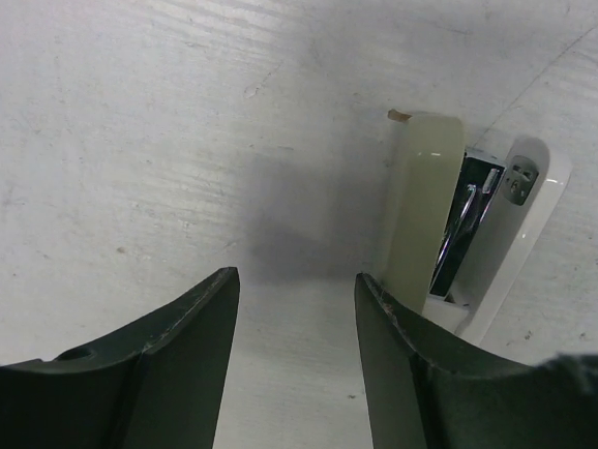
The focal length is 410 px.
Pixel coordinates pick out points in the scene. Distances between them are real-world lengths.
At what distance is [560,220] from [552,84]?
0.171 feet

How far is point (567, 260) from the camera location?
16.1 centimetres

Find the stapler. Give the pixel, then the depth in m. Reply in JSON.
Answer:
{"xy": [424, 209], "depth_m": 0.127}

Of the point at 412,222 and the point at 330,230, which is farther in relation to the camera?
the point at 330,230

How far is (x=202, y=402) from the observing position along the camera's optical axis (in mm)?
105

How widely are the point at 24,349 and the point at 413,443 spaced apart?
0.651 ft

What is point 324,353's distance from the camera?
18.5 centimetres

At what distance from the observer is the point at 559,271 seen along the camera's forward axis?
163 millimetres

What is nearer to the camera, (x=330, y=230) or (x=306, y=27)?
(x=306, y=27)

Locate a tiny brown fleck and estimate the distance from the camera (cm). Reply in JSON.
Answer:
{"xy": [398, 115], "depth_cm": 14.3}

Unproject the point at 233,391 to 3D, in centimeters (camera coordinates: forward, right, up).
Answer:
(19.7, -3.2, -8.2)

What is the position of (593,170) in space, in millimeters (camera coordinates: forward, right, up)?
(146, 109, 20)

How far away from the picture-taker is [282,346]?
0.18 m

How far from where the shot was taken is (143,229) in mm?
166

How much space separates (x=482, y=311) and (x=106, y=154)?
0.489 feet

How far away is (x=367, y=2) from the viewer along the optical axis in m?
0.13

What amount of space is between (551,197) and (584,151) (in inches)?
1.46

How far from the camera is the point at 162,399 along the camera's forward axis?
78 millimetres

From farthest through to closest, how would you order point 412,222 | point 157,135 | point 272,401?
point 272,401 > point 157,135 > point 412,222
